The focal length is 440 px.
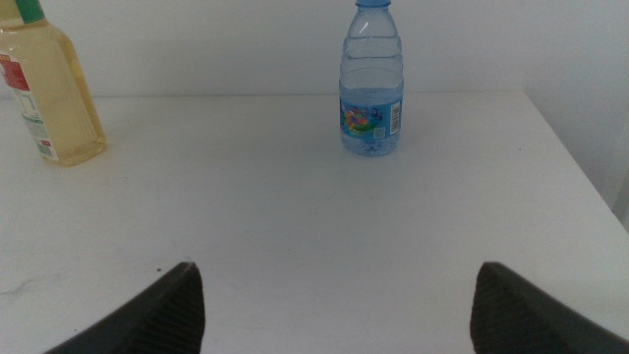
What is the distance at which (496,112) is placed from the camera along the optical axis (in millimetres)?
551

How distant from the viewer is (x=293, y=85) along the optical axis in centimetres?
62.7

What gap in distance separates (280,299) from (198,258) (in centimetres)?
8.3

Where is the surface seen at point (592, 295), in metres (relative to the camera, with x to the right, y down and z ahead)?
(0.192, 0.079, 0.302)

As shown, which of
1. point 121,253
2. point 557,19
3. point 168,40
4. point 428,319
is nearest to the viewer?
point 428,319

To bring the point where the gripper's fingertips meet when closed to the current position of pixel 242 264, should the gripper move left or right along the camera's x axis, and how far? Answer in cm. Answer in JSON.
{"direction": "left", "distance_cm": 5.9}

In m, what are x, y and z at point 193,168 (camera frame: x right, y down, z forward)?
(-0.123, -0.011, 0.473)

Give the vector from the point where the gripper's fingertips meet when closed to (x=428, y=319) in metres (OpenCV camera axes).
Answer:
(0.072, 0.060, 0.174)

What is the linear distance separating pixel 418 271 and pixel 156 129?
14.93 inches

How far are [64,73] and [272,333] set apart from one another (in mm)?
342

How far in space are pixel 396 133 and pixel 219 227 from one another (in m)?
0.208

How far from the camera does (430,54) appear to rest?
58.8 centimetres

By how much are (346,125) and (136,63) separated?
34.3cm

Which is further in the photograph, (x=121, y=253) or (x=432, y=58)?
(x=432, y=58)

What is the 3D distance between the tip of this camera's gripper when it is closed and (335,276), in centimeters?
21.4

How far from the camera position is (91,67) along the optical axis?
25.02 inches

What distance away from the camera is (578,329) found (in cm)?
8.2

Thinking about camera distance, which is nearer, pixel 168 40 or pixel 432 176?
pixel 432 176

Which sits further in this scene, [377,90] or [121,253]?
[377,90]

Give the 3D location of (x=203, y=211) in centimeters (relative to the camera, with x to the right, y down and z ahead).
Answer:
(-9.5, 3.0, 40.6)

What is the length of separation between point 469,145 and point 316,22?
250mm

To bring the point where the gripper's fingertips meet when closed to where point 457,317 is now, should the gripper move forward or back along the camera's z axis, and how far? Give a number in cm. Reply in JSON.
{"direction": "forward", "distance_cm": 17.4}

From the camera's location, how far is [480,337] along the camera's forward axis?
114mm

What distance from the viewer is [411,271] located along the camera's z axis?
0.330m

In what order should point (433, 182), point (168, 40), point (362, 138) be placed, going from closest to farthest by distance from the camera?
point (433, 182) < point (362, 138) < point (168, 40)

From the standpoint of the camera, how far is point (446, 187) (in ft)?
1.377

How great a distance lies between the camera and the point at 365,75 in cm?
43.5
